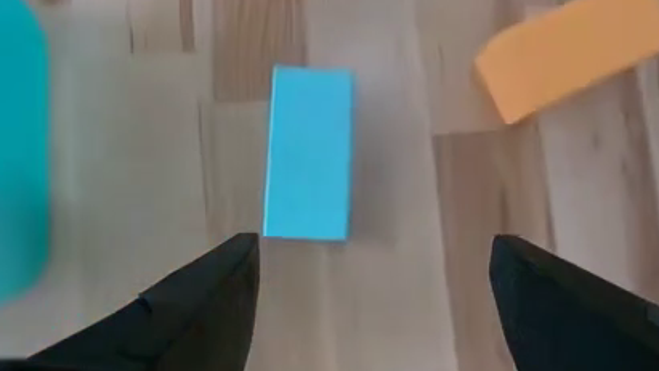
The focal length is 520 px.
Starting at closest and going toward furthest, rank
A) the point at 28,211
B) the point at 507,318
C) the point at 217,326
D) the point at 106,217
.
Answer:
the point at 217,326, the point at 507,318, the point at 28,211, the point at 106,217

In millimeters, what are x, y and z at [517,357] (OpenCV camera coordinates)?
(35, 32, 96)

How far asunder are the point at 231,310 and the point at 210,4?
6.05 inches

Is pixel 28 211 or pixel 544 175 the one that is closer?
pixel 28 211

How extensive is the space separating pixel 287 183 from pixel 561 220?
0.350 ft

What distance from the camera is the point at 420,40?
0.204 m

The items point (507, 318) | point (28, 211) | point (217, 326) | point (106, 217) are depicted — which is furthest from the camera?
point (106, 217)

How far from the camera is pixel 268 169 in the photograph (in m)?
0.182

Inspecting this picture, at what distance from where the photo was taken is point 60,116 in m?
0.196

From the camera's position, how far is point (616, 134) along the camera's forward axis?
0.666 ft

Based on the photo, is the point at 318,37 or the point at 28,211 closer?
the point at 28,211

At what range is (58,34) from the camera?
0.655ft

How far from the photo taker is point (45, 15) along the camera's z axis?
200 mm

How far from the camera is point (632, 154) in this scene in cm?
20.2

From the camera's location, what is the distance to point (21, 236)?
16.8 cm

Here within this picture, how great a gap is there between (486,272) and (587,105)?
78mm

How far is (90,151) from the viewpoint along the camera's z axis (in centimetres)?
19.6

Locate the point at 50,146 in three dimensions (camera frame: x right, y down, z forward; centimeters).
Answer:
(-10.4, -1.5, 19.5)

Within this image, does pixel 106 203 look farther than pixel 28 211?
Yes

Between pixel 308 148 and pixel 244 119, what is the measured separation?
0.032 m

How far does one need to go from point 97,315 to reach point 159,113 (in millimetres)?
78

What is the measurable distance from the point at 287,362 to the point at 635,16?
17.4cm

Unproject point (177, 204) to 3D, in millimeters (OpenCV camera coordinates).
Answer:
(-57, 7, 195)
